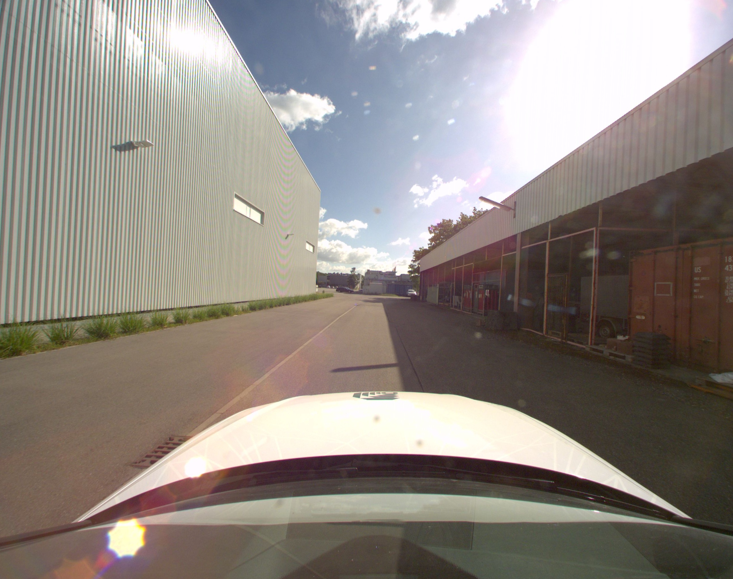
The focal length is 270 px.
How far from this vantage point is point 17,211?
659cm

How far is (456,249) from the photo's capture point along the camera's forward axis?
2004 cm

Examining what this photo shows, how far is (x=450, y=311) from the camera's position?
19.2 metres

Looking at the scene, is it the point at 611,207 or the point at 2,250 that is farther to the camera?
the point at 611,207

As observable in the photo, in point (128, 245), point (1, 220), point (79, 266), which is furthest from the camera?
point (128, 245)

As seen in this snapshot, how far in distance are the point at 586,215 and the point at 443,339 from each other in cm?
1041

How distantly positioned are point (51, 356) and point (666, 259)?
1246 centimetres

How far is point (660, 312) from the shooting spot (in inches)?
245

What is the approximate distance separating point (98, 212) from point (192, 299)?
5283 mm

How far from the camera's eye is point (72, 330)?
5.77 metres

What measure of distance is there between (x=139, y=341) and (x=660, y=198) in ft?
56.7

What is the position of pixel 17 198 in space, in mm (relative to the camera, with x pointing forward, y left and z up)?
(6573, 8487, 2119)

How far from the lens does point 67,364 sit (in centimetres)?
454

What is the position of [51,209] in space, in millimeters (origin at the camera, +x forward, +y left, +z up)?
(7249, 8454, 2053)

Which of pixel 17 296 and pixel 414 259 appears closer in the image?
pixel 17 296

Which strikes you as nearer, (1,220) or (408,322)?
(1,220)

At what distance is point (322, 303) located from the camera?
79.7ft

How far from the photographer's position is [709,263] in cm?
533

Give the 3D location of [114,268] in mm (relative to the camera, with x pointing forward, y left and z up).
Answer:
(9058, 8492, 631)

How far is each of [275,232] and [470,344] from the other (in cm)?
1936

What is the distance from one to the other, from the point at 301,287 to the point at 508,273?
2163 cm

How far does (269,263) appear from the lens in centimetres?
2180

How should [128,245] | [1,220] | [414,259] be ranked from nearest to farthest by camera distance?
1. [1,220]
2. [128,245]
3. [414,259]
